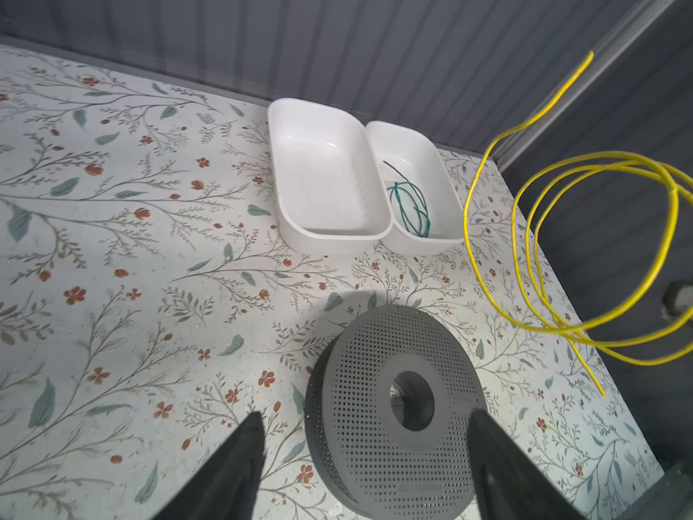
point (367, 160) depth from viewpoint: 48.3 centimetres.
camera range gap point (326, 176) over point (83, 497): 26.5 centimetres.
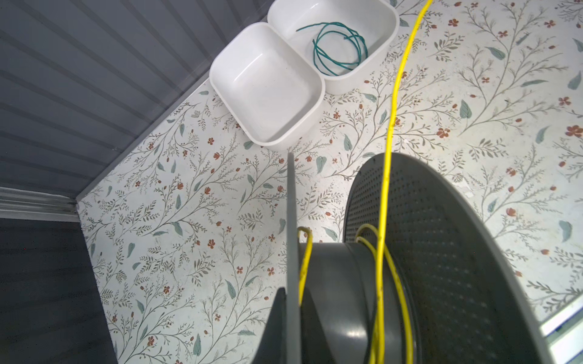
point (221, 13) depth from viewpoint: 47.4 centimetres.
